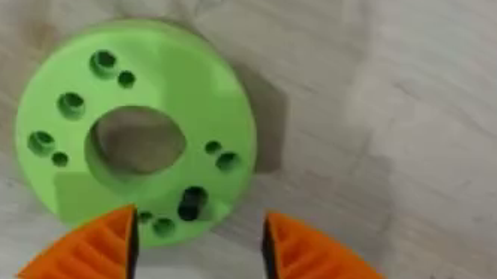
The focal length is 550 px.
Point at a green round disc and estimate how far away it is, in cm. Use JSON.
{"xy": [136, 63], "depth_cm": 18.2}
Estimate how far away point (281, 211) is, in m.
0.24
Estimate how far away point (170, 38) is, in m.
0.18
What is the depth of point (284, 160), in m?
0.22
